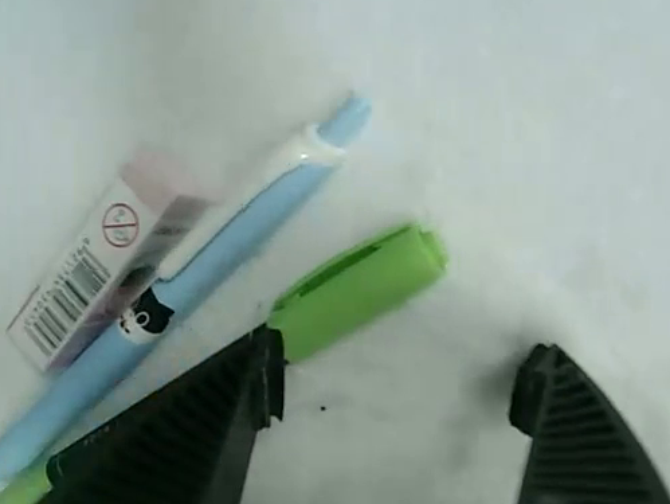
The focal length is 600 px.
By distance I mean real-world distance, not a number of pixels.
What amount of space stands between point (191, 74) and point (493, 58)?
0.249 ft

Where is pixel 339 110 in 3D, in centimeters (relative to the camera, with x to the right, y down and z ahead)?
(0.1, -3.3, 14.5)

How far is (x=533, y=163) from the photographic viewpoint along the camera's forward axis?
129 mm

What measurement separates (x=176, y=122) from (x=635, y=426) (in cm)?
12.8

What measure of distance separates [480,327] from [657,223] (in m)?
0.040

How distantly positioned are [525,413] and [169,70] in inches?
4.75

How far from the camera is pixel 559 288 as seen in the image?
127 millimetres

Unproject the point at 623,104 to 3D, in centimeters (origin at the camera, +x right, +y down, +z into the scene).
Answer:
(5.7, -2.9, 12.3)

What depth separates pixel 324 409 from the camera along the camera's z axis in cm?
14.5

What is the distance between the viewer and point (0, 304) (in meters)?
0.180

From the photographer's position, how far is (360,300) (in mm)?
138

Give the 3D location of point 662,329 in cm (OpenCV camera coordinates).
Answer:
(6.4, 1.5, 12.0)

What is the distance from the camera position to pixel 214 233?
149 mm

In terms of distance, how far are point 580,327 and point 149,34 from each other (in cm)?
12.9

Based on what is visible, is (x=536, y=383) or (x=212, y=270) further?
(x=212, y=270)

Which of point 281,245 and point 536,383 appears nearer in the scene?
point 536,383

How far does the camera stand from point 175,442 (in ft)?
0.320

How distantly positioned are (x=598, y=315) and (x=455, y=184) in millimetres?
40

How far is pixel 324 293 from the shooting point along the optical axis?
13.9 cm

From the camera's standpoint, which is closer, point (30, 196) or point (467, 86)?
point (467, 86)

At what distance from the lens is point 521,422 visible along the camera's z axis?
0.113m
